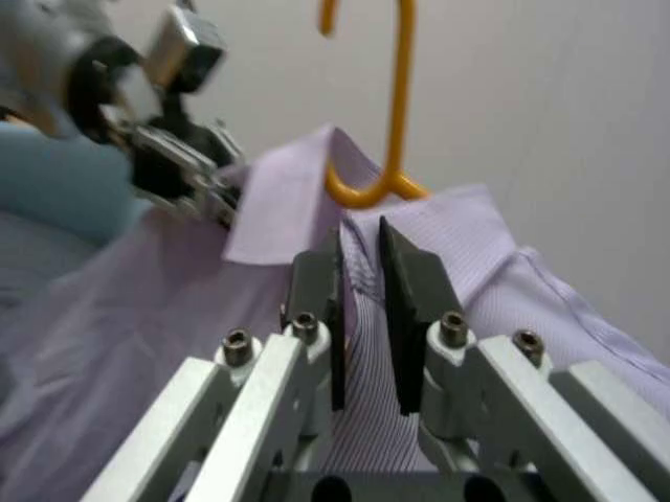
Estimate the distance from the camera to the spot at pixel (644,323). Use a full sentence.
From the lens, the spot at pixel (644,323) is about 47.0 centimeters away.
Report the point-to-point distance between the spot at pixel (641,321) and the spot at pixel (644,323). Use a full sentence.
distance from the spot at pixel (641,321) to the spot at pixel (644,323) is roughly 0.4 centimeters
Where along the depth axis is the spot at pixel (641,321), counting from the camera? Use a full sentence.
The scene depth at the spot at pixel (641,321) is 47.2 centimeters.
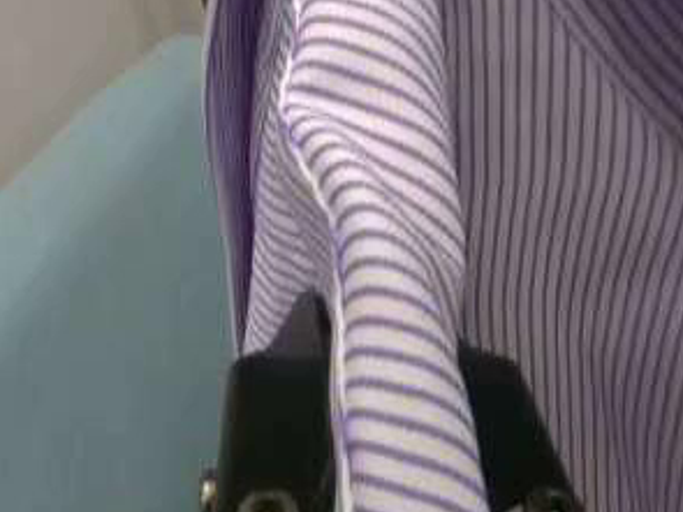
Estimate the distance from the camera to the spot at pixel (589,330). Use a full sentence.
From the lens, the spot at pixel (589,330) is about 17.0 centimeters away.
Report the point-to-point distance between the spot at pixel (589,330) and the spot at pixel (496,425). Use a full sentence.
distance from the spot at pixel (589,330) to the spot at pixel (496,425) is roughly 6.3 centimeters
Where along the depth axis is the spot at pixel (640,420), counting from the camera? Use a full sentence.
The scene depth at the spot at pixel (640,420) is 16.8 centimeters.
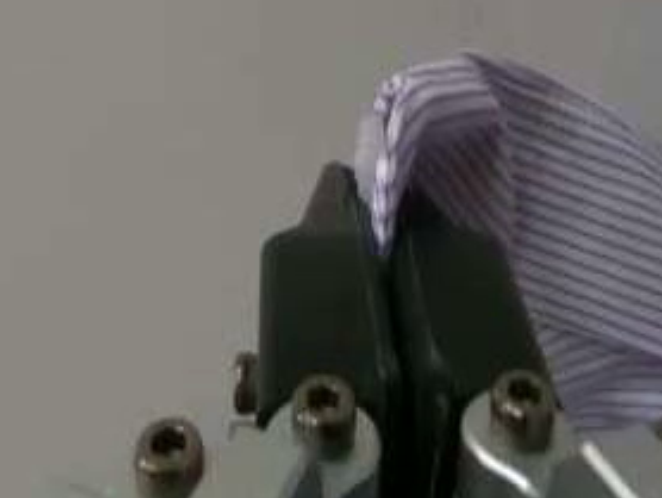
Estimate the distance from the camera to the spot at pixel (651,287). Use a full sentence.
From the lens, the spot at pixel (651,287) is about 17.2 centimeters away.
Report the point-to-point distance between the spot at pixel (222,496) and the spot at pixel (136,399). Use a full sentence.
distance from the spot at pixel (222,496) to the spot at pixel (136,399) is roughly 48.2 centimeters
Where along the depth axis is the spot at pixel (170,260), counting from the camera? Use a full sentence.
The scene depth at the spot at pixel (170,260) is 52.0 centimeters.
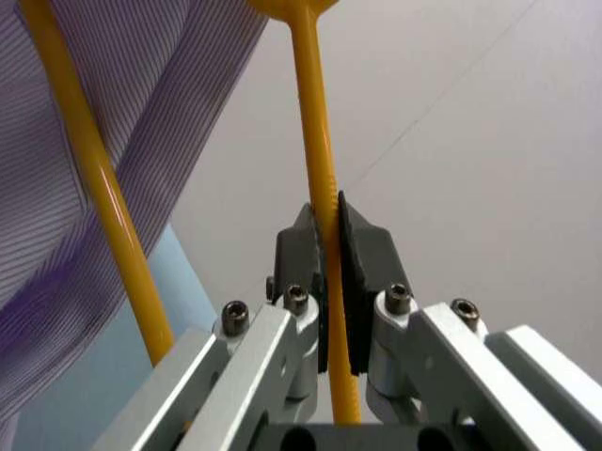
Estimate the distance from the camera to the spot at pixel (230,278). Use a full sentence.
From the lens, the spot at pixel (230,278) is about 62.2 centimeters away.
Report the point-to-point distance between the spot at pixel (230,278) and the spot at pixel (116,393). Use a full sentence.
distance from the spot at pixel (230,278) to the spot at pixel (116,393) is roughly 24.0 centimeters
Where along the depth axis is the spot at pixel (135,276), counting from the camera? Use a full sentence.
The scene depth at the spot at pixel (135,276) is 12.4 centimeters.
